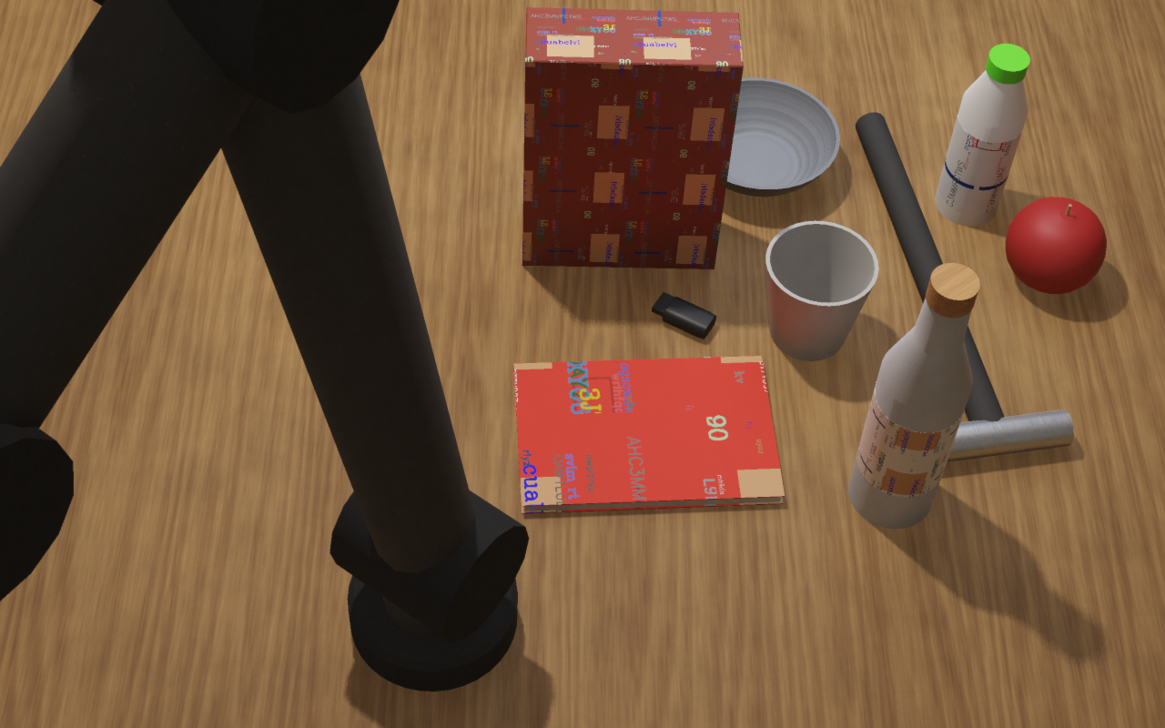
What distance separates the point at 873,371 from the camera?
4.395 ft

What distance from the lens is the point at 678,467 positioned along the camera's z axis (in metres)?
1.267

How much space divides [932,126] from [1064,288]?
0.213 metres

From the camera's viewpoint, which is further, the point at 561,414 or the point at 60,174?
the point at 561,414

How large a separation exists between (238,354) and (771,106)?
1.595 ft

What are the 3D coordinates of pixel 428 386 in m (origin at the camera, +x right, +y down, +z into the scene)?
(-0.080, 0.012, 0.925)

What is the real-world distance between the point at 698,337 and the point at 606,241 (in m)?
0.103

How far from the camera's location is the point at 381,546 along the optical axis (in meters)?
1.066

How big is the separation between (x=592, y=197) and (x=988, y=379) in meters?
0.321

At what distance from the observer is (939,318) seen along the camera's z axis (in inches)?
43.25

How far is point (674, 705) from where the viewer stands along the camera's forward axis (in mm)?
1163

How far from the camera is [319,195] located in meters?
0.749

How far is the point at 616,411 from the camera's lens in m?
1.295

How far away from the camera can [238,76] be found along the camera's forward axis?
647mm

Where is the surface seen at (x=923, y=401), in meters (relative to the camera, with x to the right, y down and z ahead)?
(0.217, 0.024, 1.142)

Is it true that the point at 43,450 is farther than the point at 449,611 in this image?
No

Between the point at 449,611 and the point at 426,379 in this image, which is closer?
the point at 426,379
